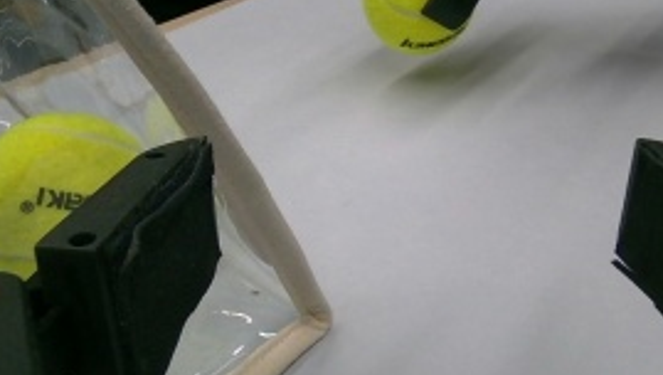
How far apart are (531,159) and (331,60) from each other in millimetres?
181

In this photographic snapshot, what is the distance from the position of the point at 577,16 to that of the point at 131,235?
425mm

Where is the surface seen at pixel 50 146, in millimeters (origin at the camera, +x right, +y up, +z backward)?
(-95, 14, -191)

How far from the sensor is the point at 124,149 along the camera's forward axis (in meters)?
0.20

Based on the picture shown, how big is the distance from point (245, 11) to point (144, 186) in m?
0.46

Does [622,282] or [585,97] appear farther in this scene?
[585,97]

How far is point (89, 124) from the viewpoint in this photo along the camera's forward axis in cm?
20.4

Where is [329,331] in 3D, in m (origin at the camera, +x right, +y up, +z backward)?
(0.000, -0.050, -0.189)

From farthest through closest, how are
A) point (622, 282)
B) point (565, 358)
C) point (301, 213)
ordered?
1. point (301, 213)
2. point (622, 282)
3. point (565, 358)

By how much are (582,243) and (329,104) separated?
0.17 meters

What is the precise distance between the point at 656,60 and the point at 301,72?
237 mm

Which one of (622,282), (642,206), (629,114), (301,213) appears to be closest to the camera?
(642,206)

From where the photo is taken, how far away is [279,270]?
0.17m

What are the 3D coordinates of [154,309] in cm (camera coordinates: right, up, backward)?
(-2.5, -1.8, -8.1)

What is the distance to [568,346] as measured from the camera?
0.556ft

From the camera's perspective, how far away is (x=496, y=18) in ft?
1.38

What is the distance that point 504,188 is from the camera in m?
0.24

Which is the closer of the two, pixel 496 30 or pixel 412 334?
pixel 412 334

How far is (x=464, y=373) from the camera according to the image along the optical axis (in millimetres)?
168

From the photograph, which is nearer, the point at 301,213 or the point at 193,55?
the point at 301,213

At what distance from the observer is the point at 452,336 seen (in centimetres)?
18.0

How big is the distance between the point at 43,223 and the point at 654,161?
180 mm

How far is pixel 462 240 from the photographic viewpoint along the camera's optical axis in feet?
0.71
